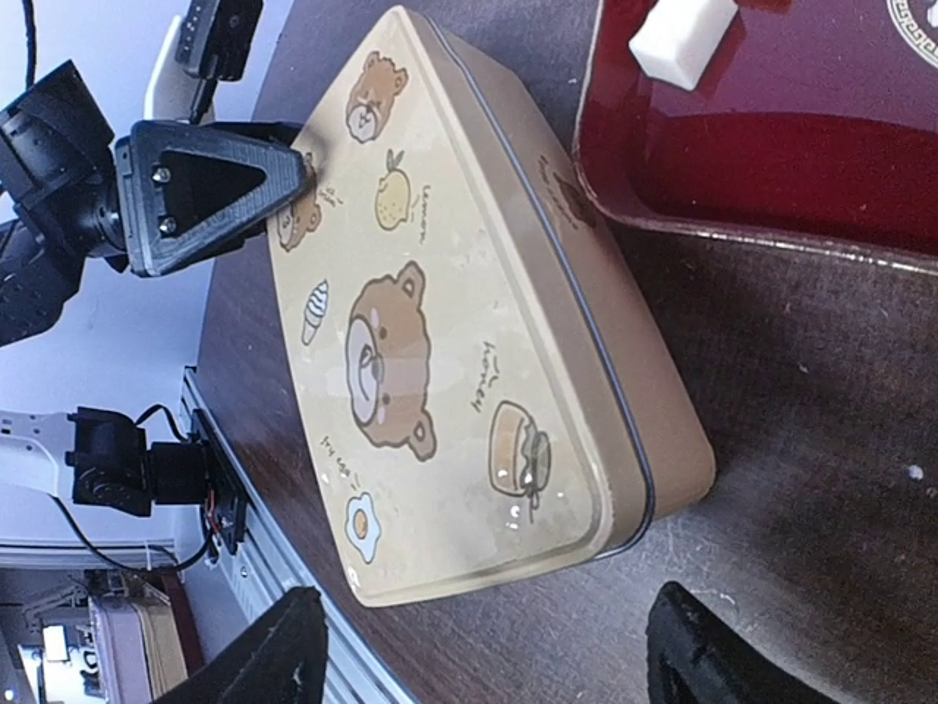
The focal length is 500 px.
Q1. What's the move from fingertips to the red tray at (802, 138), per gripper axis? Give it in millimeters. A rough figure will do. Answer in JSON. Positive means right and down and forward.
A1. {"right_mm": 87, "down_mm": -96, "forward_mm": 59}

